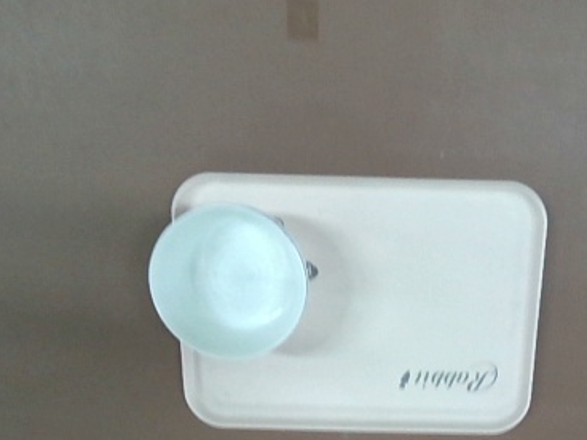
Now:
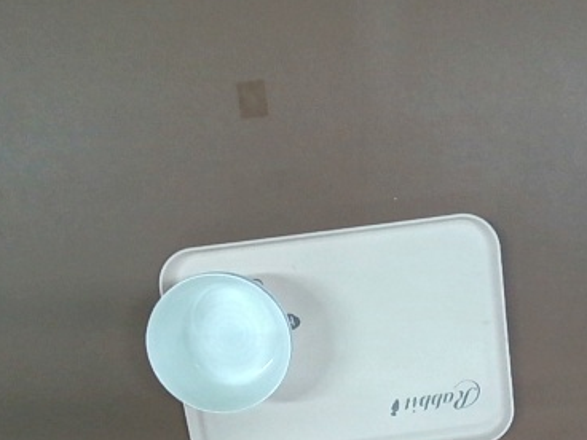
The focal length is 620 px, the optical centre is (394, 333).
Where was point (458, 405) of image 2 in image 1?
[472, 387]
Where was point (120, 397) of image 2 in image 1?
[114, 323]
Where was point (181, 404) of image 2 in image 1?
[177, 341]
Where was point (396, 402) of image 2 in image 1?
[406, 374]
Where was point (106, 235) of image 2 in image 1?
[121, 144]
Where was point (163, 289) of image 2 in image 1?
[175, 213]
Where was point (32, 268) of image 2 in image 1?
[37, 169]
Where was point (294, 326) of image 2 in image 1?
[311, 275]
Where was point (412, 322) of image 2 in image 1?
[438, 292]
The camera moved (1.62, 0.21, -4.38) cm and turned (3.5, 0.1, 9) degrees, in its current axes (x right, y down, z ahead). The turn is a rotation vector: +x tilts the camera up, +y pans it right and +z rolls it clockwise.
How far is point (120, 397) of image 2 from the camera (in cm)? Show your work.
Match in image 1: (114, 323)
Lens distortion: small
Corrected for the turn = (114, 323) rotated by (-3.5, -0.1, -9) degrees = (117, 405)
Parallax in y = 405 - 397 = 8 px, too small to triangulate
Depth by eye: about 57.9 cm
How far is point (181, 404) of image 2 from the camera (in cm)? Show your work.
Match in image 1: (177, 341)
Lens distortion: small
Corrected for the turn = (177, 341) rotated by (-3.5, -0.1, -9) degrees = (182, 413)
Parallax in y = 413 - 404 = 9 px, too small to triangulate
Depth by eye: about 58.3 cm
